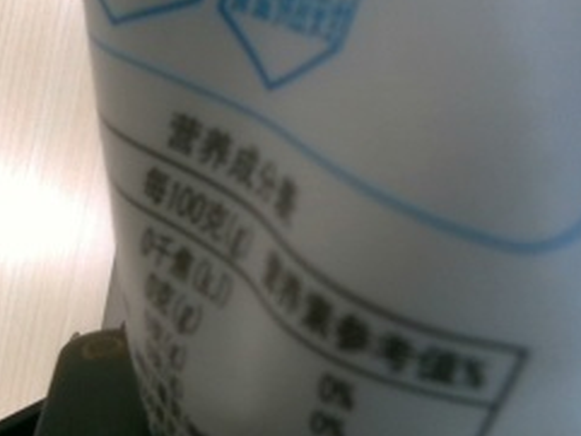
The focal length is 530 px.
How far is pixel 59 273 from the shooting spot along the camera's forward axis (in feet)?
1.209

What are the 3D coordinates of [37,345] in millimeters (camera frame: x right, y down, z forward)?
(-173, 88, 350)

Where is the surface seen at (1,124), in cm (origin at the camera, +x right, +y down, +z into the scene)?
(-13.7, -4.5, 24.3)

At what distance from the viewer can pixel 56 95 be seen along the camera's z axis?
0.305 meters

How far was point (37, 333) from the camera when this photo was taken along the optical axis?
34.6 cm

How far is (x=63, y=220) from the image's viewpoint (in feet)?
1.178

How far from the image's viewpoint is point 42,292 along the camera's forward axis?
0.342 m

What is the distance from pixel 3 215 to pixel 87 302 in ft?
0.692

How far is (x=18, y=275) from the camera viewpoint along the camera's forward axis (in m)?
0.297

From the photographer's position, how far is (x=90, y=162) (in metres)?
0.397

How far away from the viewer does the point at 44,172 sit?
30.7 centimetres

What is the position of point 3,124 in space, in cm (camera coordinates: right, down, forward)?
(-13.8, -4.5, 24.7)

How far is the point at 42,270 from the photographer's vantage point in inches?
13.16
